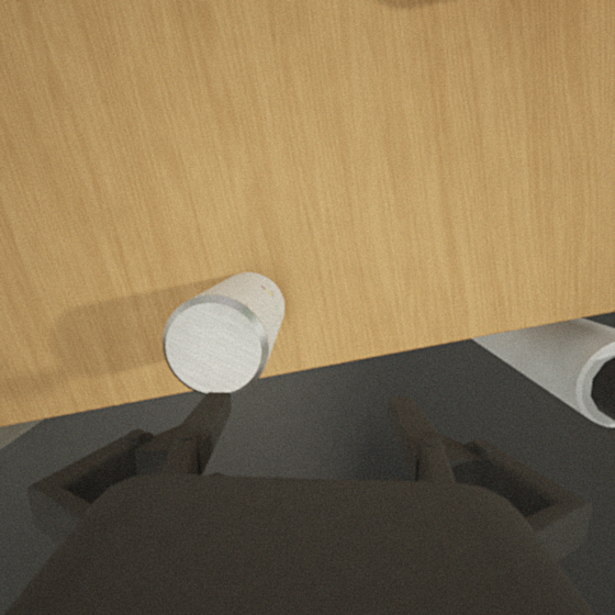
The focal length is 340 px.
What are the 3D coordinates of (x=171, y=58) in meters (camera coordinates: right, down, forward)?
(-0.112, -0.205, 0.279)

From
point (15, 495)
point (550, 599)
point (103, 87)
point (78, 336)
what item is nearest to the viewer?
point (550, 599)

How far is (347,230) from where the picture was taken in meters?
0.31

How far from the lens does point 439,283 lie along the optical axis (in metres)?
0.32

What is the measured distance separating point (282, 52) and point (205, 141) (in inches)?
3.74

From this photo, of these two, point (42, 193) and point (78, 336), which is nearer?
point (42, 193)

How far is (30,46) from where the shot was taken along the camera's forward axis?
0.28 m

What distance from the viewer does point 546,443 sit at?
1.36m

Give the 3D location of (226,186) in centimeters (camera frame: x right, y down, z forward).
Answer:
(-7.2, -10.8, 30.0)

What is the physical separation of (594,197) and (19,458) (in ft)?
6.51

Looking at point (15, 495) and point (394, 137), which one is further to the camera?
point (15, 495)

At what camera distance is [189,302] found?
0.660 ft

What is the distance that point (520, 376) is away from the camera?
1296 mm

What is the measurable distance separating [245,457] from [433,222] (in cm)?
134.9

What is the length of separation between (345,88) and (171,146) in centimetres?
15.6

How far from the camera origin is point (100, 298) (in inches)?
12.79

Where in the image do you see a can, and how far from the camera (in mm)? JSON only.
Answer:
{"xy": [224, 334], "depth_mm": 202}

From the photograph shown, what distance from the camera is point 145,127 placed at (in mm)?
291
